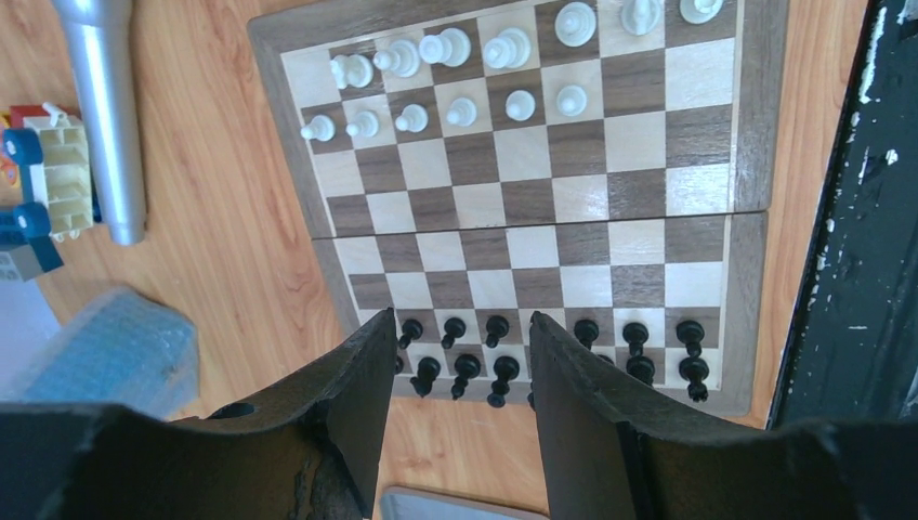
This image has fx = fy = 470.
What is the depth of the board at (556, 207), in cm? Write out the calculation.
Real size: about 28.4 cm
Opposite edges: (303, 207), (765, 207)
Size in the image = 765 - 303 = 462 px
Distance = focal length * real size / size in the image = 470 * 28.4 / 462 = 28.9 cm
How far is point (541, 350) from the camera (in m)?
0.123
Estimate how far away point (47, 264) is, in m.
0.460
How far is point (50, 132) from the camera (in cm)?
34.7
